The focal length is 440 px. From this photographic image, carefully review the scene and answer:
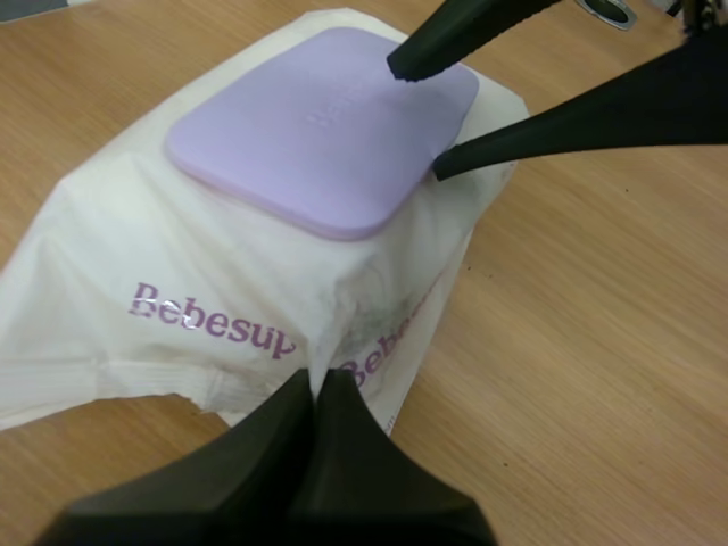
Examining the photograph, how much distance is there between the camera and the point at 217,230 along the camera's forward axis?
4.67 inches

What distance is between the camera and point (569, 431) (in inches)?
7.80

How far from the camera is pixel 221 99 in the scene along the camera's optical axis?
13.2cm

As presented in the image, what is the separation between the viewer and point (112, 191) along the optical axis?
0.123 m

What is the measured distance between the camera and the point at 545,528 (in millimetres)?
173

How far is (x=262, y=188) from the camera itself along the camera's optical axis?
118mm

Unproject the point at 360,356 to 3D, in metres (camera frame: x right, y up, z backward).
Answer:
(-0.004, -0.024, -0.128)

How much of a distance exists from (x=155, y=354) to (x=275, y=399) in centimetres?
4.9

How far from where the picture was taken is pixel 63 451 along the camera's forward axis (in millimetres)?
142

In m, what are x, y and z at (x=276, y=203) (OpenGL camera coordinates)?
(-0.025, 0.018, -0.117)

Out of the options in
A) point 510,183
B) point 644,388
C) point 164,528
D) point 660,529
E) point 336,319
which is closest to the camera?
point 164,528

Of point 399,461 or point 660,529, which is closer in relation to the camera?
point 399,461

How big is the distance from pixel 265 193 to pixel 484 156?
6.2 cm

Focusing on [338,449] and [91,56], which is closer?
[338,449]

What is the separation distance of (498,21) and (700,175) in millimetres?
329

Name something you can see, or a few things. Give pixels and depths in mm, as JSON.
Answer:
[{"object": "tabletop", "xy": [592, 342], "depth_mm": 229}]

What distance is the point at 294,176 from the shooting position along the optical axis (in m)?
0.122

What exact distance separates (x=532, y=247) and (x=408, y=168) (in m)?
0.145
